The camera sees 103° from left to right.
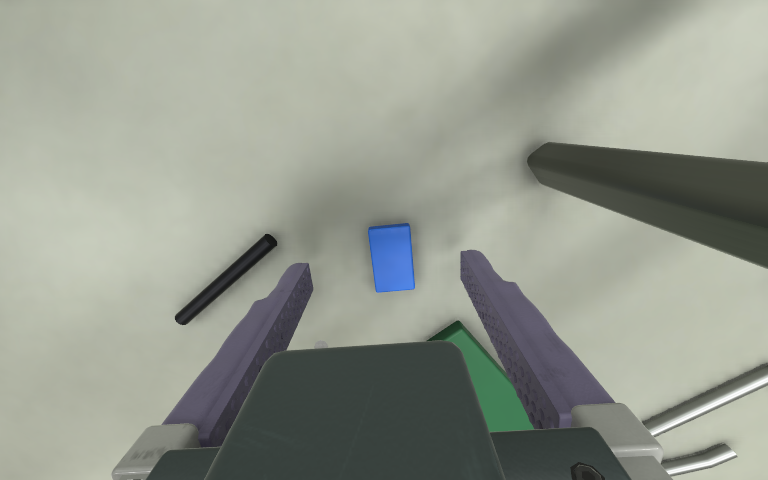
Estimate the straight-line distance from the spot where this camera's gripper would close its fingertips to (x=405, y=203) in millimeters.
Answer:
46

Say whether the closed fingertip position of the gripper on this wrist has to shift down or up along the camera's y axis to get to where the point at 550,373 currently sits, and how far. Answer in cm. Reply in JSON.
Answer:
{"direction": "down", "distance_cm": 1.8}

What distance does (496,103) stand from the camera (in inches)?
6.66

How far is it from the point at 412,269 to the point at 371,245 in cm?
3.0

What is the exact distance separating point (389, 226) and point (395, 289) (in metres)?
0.04

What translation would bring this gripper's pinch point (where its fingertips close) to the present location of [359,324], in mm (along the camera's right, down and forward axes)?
(-18, 44, 52)

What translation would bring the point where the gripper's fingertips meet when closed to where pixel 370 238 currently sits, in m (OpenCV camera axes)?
(-0.009, -0.018, 0.021)

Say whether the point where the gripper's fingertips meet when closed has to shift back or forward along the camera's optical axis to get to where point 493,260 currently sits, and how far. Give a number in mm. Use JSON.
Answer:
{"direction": "forward", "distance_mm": 34}

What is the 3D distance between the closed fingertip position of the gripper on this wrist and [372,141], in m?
0.07

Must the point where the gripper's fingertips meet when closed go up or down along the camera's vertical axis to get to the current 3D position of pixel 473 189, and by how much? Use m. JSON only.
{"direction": "up", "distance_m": 0.047}

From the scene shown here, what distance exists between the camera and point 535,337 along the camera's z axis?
94mm

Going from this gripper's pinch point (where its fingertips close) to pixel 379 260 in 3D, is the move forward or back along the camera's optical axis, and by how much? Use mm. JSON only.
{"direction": "forward", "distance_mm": 25}

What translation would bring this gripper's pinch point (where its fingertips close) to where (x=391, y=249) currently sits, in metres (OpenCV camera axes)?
(0.004, -0.011, 0.023)

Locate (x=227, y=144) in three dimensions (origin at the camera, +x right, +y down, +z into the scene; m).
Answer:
(-0.090, -0.055, 0.177)

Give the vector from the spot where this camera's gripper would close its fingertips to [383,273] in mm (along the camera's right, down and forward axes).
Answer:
(-1, 5, 29)

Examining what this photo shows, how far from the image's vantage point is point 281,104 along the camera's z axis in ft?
0.56

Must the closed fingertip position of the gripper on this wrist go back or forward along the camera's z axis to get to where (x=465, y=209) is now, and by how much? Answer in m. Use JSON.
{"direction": "forward", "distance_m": 0.022}

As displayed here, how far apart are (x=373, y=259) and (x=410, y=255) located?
0.02 m

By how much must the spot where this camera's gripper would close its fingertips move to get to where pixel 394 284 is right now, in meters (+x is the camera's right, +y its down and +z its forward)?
(0.006, 0.012, 0.031)

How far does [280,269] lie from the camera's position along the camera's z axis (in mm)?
205
